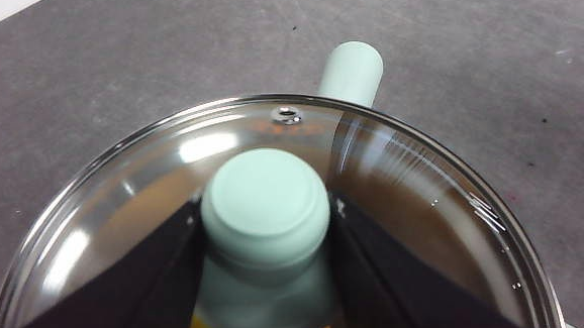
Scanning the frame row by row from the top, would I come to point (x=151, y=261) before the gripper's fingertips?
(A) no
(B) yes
A
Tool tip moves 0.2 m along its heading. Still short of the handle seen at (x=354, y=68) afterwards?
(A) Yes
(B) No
B
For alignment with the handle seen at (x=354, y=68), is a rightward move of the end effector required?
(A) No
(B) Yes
B
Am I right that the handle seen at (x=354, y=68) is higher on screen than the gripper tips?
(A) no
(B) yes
B
